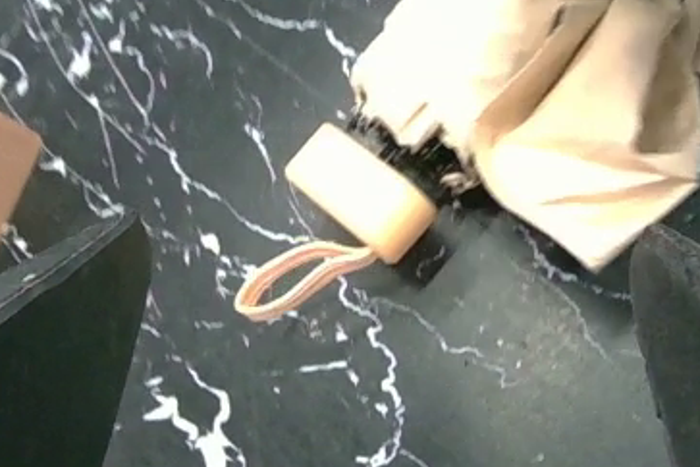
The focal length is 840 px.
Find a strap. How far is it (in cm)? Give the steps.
Pixel: (340, 259)
Opposite edges: (238, 310), (345, 247)
Size in pixels = sqrt((345 - 238)^2 + (310 - 247)^2) = 124 px
Actual size ≈ 4.4 cm
Distance = focal length * actual size / size in pixels = 840 * 4.4 / 124 = 29.8 cm
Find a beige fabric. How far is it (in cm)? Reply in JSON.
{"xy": [533, 60], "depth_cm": 25.4}
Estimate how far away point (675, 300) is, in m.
0.13
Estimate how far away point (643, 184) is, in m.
0.23
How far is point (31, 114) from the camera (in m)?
0.36
